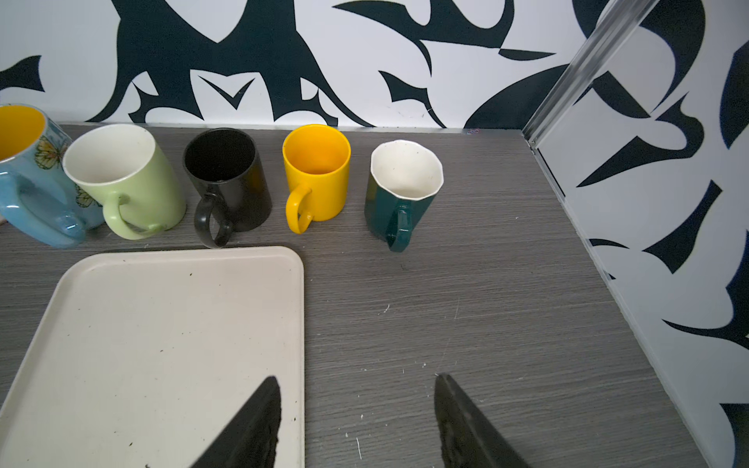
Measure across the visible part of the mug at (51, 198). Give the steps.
Actual size: about 12.1 cm
Opposite edges: (51, 121), (51, 245)
Size in pixels = 245 - 121 = 124 px
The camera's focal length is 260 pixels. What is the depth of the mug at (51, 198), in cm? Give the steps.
Distance = focal length * actual size / size in pixels = 260 * 12.1 / 124 = 25.4 cm
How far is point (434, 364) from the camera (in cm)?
30.5
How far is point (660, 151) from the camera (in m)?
0.369
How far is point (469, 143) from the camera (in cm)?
50.1
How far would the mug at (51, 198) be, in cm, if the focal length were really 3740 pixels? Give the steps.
Distance = focal length * actual size / size in pixels = 3740 * 12.1 / 124 = 365.0 cm
